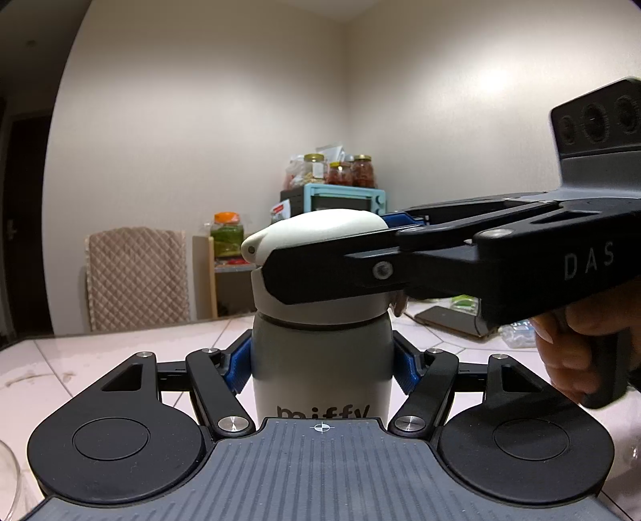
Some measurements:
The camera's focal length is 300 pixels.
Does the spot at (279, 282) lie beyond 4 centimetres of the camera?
yes
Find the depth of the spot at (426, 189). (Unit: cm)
125.0 centimetres
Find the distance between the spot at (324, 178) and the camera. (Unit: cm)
126.8 centimetres
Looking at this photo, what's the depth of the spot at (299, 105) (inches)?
57.6 inches
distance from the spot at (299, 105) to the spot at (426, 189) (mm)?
815 millimetres
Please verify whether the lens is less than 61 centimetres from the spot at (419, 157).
no
